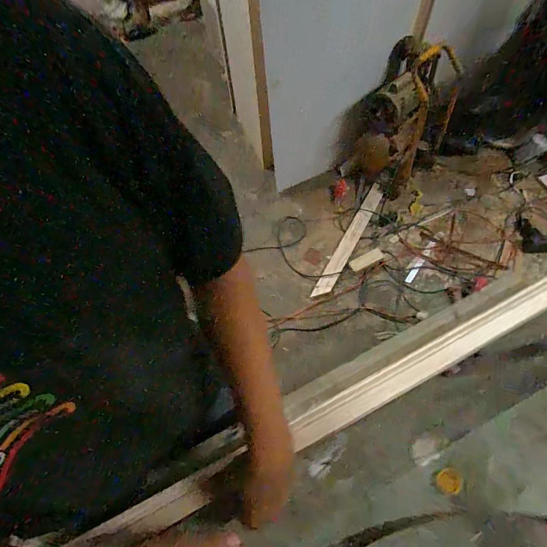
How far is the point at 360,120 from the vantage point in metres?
1.720

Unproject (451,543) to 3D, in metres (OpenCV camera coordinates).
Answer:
(0.231, 0.350, 0.444)

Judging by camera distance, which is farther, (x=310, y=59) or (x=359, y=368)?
(x=310, y=59)

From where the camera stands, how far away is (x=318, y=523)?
46.3cm

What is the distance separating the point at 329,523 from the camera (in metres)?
0.461

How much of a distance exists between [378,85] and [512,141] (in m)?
0.906

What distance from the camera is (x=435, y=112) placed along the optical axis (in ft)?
5.245

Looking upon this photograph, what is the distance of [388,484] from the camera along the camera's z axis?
0.482 m

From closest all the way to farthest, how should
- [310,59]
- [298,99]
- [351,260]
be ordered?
[310,59] < [298,99] < [351,260]

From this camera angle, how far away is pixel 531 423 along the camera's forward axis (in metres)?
0.506

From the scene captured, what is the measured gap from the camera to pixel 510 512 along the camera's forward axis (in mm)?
449

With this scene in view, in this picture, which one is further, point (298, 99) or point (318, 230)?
point (318, 230)

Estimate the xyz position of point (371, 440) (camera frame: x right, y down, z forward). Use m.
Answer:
(0.147, 0.250, 0.511)

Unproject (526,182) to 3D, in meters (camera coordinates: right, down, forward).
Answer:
(1.403, -0.506, 1.897)

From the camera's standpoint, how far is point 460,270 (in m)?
1.609

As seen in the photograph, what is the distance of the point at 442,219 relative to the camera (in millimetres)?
1752

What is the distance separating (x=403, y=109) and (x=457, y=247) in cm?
71.2

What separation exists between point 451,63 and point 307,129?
2.149 feet

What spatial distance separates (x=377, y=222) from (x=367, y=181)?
0.282m

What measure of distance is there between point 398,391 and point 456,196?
1632 mm

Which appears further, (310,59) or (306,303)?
(306,303)

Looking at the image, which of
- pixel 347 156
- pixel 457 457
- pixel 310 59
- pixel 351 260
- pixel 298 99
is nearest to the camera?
pixel 457 457

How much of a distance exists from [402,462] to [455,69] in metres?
1.558
